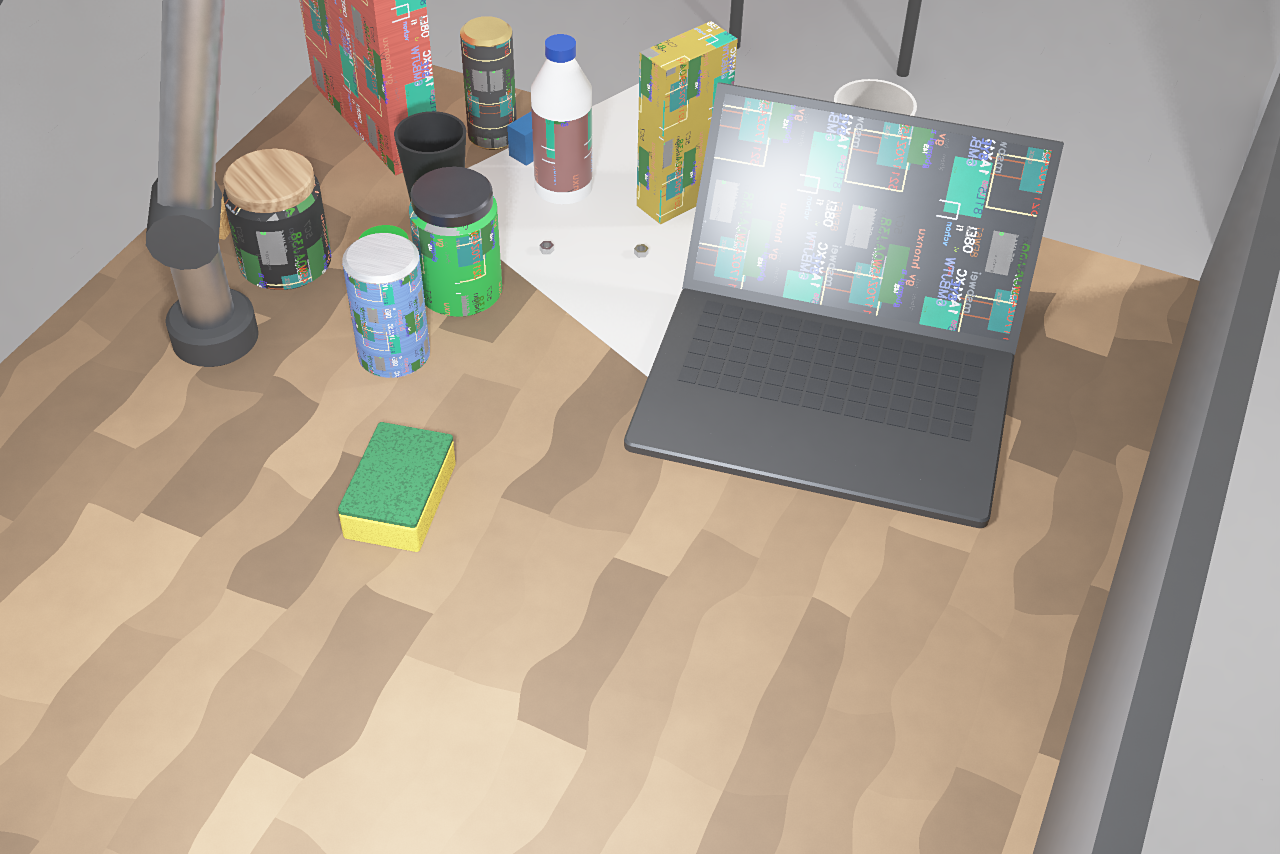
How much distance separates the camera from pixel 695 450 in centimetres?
128.7

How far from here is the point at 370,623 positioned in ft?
3.84

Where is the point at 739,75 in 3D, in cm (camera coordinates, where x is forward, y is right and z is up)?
(326.7, 21.8, 77.0)

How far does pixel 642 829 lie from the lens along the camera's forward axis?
105.5cm

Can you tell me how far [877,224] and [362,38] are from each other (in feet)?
1.78

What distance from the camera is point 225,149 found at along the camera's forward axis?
10.002 ft

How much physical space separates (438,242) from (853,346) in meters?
0.39

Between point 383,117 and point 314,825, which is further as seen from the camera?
point 383,117

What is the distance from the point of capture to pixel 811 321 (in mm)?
1401

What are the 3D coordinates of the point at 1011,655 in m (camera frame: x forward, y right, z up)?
(1.163, 0.290, -0.178)

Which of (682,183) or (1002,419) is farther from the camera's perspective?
(682,183)

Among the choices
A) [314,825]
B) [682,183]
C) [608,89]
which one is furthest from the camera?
[608,89]

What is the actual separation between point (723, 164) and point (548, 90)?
0.19 metres

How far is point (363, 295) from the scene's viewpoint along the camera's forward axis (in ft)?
4.21

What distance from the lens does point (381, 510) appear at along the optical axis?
47.32 inches

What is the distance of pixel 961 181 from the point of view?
135.5cm

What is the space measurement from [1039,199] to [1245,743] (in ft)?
3.77
